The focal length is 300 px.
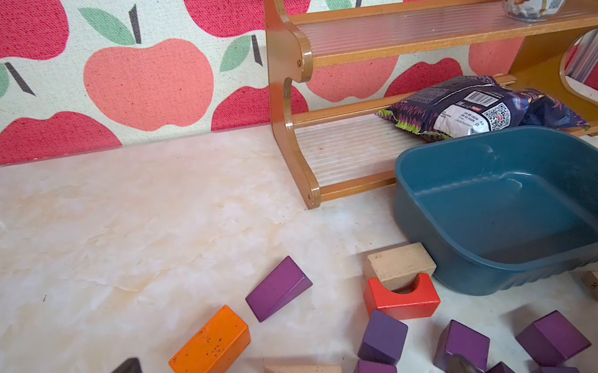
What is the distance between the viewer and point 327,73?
19.44 inches

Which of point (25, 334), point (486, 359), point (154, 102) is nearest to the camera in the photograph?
point (486, 359)

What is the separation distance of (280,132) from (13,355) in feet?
1.187

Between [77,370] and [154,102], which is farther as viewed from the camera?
[154,102]

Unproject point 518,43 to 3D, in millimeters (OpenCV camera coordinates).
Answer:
(408, -249, 580)

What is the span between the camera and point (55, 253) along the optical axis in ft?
1.064

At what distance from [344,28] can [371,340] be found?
1.075ft

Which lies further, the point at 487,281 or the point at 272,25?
the point at 272,25

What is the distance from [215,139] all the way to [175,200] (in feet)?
0.450

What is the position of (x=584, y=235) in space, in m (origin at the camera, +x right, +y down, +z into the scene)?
(0.320, 0.053, 0.343)

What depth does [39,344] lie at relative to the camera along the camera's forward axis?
255 millimetres

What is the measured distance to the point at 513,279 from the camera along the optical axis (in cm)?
26.4

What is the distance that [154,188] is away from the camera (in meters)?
0.402

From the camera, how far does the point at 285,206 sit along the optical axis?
0.381 metres

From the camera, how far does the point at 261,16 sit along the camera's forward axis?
465 millimetres

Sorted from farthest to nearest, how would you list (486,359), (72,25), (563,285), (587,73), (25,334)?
(587,73) → (72,25) → (563,285) → (25,334) → (486,359)

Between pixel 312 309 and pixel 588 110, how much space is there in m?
0.531

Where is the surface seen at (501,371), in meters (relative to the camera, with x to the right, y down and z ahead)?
(0.146, 0.125, 0.214)

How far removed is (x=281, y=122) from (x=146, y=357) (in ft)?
0.985

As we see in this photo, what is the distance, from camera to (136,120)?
49.2cm

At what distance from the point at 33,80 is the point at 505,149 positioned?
25.40 inches

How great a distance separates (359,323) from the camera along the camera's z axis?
0.900 feet
